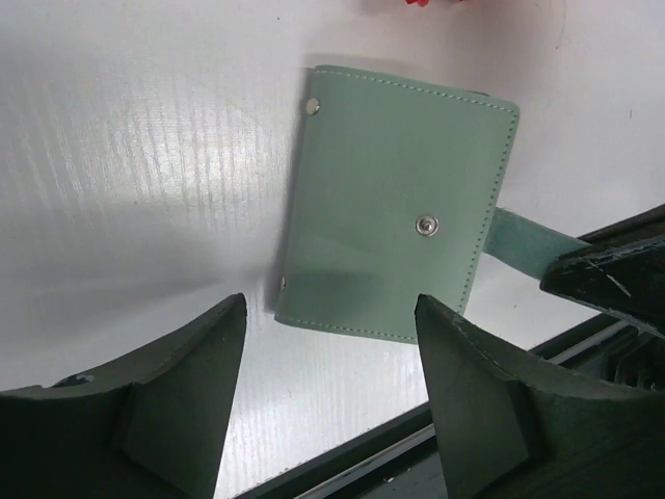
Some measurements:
Are the camera and the spot at <356, 341> separated by more than 150 mm?
Yes
Tell which is farther away: the spot at <530, 456> or the spot at <249, 408>.
I'd go with the spot at <249, 408>.
How far away does the spot at <46, 393> sit from the point where this was shot?
I'd estimate 60 mm.
Please tell me the depth of the spot at <314, 301> as seen from the camera.
Roughly 171 mm from the viewpoint.
What's the z-distance of the spot at <446, 478> from the camera?
Looks like 110 mm.
Taking depth into account, what's the distance between the spot at <249, 408> and the spot at <446, 478>?
approx 96 mm
How far away from the viewer does the spot at <187, 92> sit?
The depth is 137 mm.
Kindly provide the distance between the spot at <46, 393> and the spot at <356, 341>.
Around 156 mm, point to point.
